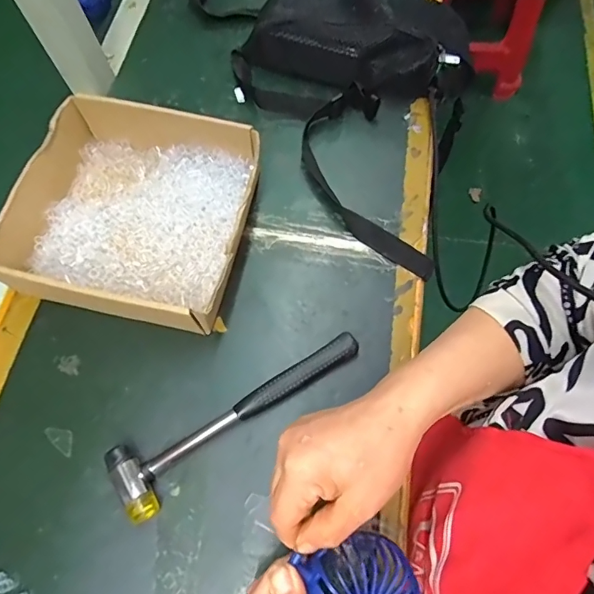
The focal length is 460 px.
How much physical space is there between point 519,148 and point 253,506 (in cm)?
127.6

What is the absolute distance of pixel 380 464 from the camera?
0.295 m

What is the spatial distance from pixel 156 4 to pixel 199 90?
160 mm

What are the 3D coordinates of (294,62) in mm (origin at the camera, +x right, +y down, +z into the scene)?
(-2, -279, 542)

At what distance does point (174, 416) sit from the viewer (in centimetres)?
42.6

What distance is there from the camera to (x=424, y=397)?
318 millimetres

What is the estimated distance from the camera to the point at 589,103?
1.327 m

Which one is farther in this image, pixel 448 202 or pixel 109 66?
pixel 448 202

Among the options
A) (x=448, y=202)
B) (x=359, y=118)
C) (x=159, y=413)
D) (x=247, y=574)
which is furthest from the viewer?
(x=448, y=202)

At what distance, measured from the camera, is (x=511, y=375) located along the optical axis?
0.346 metres

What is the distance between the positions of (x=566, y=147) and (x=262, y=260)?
120.6 centimetres

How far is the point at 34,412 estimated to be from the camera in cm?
42.8

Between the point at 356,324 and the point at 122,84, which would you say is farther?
the point at 122,84

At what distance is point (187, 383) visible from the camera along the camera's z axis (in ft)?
1.438

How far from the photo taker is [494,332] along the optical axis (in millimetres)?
343

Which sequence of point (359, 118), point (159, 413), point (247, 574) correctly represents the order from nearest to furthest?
point (247, 574) → point (159, 413) → point (359, 118)

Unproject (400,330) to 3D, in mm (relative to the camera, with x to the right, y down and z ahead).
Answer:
(101, 33, 450)

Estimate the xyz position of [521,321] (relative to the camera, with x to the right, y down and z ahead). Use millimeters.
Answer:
(169, 18, 346)

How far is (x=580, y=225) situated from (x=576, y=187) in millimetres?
123

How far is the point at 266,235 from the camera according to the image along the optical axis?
1.604ft

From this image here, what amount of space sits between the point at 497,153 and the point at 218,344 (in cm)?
114.9

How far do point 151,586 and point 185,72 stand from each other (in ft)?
1.782
